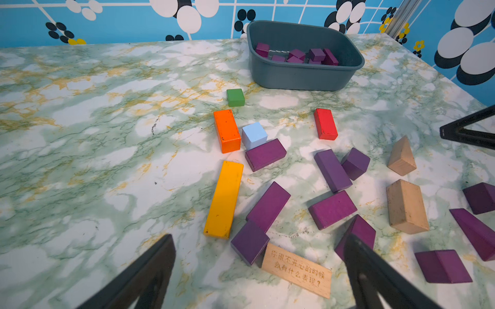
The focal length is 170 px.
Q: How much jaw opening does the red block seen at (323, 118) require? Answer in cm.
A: About 3.5 centimetres across.
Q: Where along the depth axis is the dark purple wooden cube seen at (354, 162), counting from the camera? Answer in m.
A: Close to 0.259 metres.
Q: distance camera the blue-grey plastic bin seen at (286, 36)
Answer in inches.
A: About 16.8 inches from the camera.
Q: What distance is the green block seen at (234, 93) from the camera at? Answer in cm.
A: Estimated at 32.9 centimetres.
